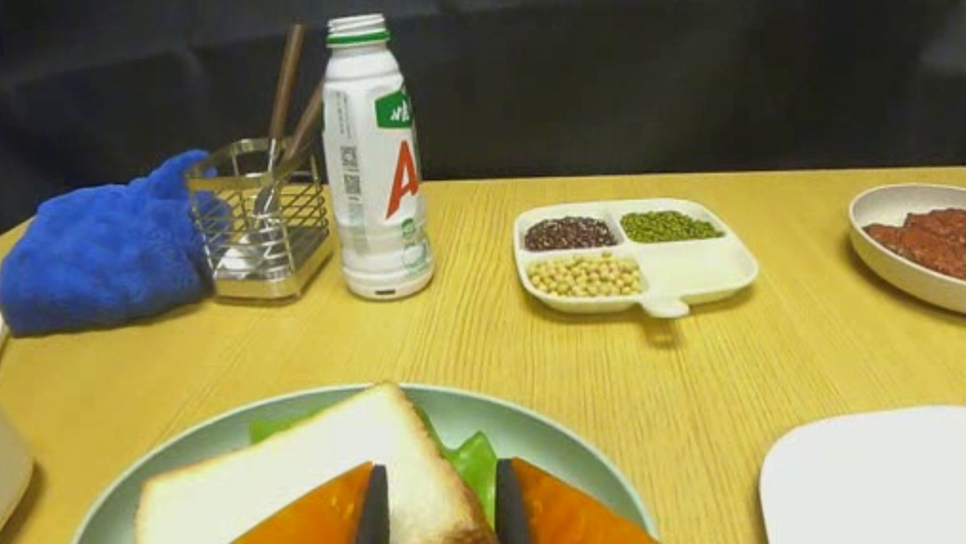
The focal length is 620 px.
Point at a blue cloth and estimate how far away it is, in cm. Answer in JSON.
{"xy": [107, 250], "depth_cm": 40.0}
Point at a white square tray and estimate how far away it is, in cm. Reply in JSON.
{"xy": [917, 531], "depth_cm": 16.2}
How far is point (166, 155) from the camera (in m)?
0.729
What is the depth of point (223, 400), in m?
0.319
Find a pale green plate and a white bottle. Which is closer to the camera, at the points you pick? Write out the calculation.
Pale green plate: at (586, 465), depth ≈ 22.0 cm
White bottle: at (375, 160), depth ≈ 38.8 cm
Compare the depths: 22.0 < 38.8
Answer: pale green plate
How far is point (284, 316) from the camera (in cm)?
41.4
